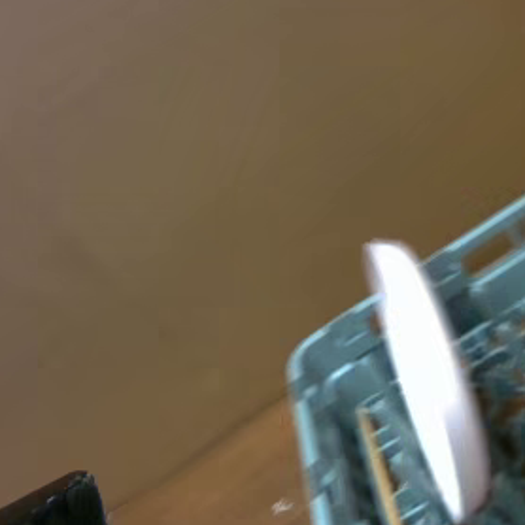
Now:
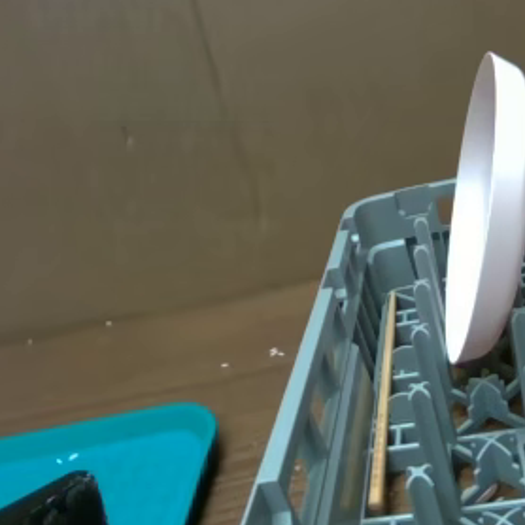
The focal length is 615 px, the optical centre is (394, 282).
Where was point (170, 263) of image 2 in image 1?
[140, 446]
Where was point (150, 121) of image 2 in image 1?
[62, 341]
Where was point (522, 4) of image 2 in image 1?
[367, 101]
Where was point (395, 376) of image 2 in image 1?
[403, 521]
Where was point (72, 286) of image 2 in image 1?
hidden
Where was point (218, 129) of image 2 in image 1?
[131, 320]
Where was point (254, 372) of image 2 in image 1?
out of view
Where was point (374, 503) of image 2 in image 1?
out of view
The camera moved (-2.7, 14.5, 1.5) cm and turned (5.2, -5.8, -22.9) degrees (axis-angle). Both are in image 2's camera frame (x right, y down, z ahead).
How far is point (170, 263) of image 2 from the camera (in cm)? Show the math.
Match in image 1: (140, 446)
Lens distortion: small
Without the rotation = (140, 446) rotated by (-5.2, 5.8, 22.9) degrees = (151, 399)
Shift in y = 399 − 263 = 136 px
Pixels from centre = 399 − 282 = 117 px
Depth = (focal length × move down − pixels from centre × move ahead) / shift = (615 × 14.5 − 117 × 1.5) / 136 = (8917.5 − 175.5) / 136 = 8742 / 136 = 64.3 cm
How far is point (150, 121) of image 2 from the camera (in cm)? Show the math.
Match in image 1: (62, 341)
Lens distortion: small
Without the rotation = (62, 341) rotated by (-5.2, 5.8, 22.9) degrees = (129, 276)
Shift in y = 276 − 121 = 155 px
Pixels from centre = 276 − 282 = -6 px
Depth = (focal length × move down − pixels from centre × move ahead) / shift = (615 × 14.5 − (-6) × 1.5) / 155 = (8917.5 − (-9)) / 155 = 8926.5 / 155 = 57.6 cm
